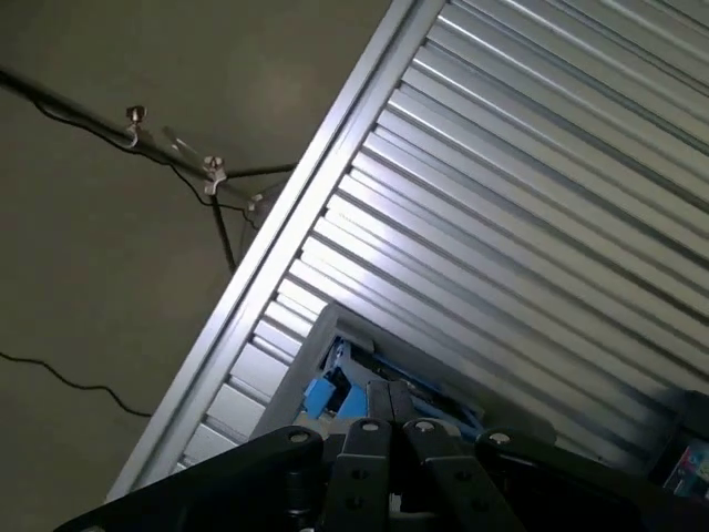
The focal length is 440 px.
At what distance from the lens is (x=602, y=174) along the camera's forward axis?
354 millimetres

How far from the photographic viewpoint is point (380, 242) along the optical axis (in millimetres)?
358

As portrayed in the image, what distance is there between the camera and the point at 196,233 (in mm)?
1198

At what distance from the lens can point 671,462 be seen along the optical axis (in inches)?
13.22

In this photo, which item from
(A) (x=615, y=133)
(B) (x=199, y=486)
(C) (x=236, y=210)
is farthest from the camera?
(C) (x=236, y=210)

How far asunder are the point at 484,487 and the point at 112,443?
1.407 meters

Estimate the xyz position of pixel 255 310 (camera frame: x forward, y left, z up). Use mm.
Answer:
(360, 82, -33)

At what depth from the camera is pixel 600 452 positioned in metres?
0.358

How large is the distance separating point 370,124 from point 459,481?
12.49 inches

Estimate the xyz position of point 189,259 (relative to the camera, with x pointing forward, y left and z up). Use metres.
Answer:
(1.199, 0.452, 0.030)

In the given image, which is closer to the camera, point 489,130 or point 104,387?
point 489,130

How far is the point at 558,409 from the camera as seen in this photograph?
35.9cm

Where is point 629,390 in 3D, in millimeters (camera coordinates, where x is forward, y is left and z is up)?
(357, -228, -99)

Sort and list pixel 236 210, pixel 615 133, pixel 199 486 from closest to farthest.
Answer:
pixel 199 486
pixel 615 133
pixel 236 210

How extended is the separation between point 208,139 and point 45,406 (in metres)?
0.885

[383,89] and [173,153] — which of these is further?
[173,153]

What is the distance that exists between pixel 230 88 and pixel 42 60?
555 mm

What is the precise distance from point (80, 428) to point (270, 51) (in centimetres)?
118.4

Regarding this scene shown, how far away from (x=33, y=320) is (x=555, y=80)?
1413 mm

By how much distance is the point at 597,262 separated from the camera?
1.166 feet

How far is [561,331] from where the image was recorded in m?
0.357

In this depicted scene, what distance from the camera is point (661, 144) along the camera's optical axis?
0.352 m

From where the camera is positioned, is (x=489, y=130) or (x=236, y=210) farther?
(x=236, y=210)
